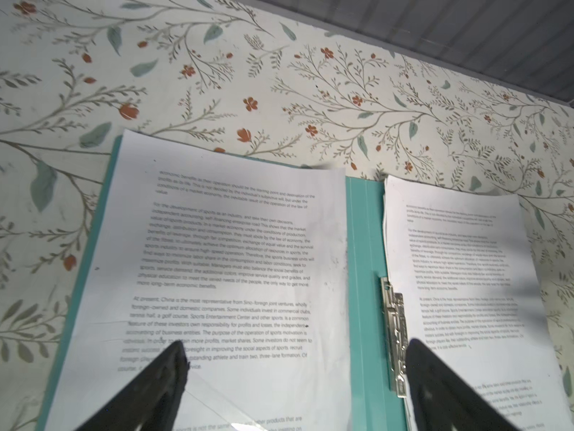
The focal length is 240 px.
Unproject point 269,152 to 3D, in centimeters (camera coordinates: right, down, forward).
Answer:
(-1.8, -6.4, 26.1)

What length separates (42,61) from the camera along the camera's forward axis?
22.1cm

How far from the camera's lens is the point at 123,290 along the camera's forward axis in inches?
7.39

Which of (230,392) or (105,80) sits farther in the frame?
(105,80)

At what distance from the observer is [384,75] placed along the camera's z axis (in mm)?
353

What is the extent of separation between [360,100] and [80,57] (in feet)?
1.003

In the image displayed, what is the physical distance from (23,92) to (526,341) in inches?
22.31

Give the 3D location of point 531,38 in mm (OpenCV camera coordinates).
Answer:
(431, -290, 409)

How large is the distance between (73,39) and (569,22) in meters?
0.701

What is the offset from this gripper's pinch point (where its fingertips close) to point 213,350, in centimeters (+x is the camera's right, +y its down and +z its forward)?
(-6.0, 4.8, 9.8)

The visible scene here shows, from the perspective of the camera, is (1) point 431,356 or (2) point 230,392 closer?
(1) point 431,356

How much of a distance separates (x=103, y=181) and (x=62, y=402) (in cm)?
14.7

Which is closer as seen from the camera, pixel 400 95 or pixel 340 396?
pixel 340 396

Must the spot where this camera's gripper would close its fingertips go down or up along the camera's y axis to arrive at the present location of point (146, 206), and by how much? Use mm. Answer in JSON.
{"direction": "up", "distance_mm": 58}

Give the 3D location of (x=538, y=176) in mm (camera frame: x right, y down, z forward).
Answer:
(428, -62, 395)

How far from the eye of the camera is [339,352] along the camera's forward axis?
0.710ft

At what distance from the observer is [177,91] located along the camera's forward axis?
250 millimetres

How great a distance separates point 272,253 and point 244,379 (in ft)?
0.318

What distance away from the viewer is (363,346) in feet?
0.742

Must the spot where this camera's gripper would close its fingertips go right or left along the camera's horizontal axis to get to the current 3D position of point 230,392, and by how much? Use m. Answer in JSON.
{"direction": "left", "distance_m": 0.046}

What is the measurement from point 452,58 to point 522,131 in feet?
0.582

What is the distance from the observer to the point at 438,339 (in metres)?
0.248

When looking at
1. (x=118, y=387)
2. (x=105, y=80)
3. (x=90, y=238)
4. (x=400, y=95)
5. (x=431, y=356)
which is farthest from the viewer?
(x=400, y=95)

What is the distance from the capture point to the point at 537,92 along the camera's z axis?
0.517 metres

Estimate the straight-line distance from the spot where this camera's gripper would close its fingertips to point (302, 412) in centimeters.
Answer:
14.2

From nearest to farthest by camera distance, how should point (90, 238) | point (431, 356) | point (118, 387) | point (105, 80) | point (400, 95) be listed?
1. point (431, 356)
2. point (118, 387)
3. point (90, 238)
4. point (105, 80)
5. point (400, 95)

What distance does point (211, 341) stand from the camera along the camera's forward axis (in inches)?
7.62
